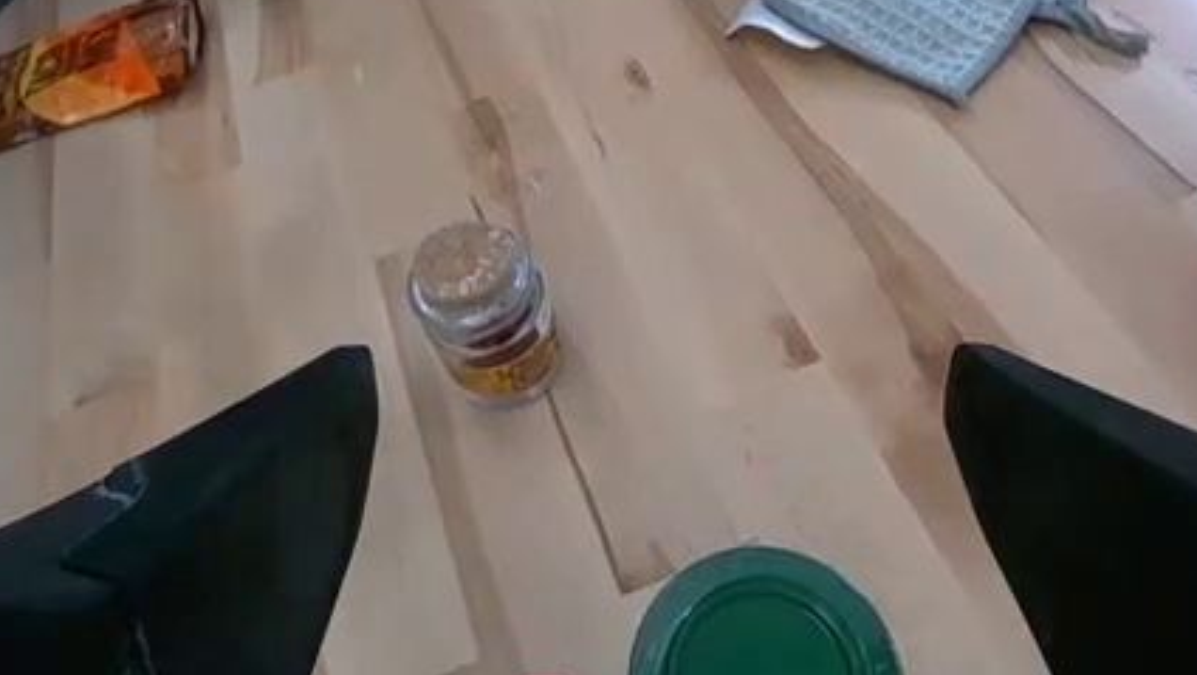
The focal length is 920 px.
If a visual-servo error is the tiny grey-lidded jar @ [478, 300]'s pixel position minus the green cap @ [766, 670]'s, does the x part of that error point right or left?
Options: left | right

left

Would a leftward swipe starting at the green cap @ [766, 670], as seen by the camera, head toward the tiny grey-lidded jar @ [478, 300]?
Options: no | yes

yes

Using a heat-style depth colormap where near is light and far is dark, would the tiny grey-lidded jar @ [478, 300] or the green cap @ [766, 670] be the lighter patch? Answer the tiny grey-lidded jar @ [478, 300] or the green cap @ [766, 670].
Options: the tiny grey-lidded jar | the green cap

the green cap

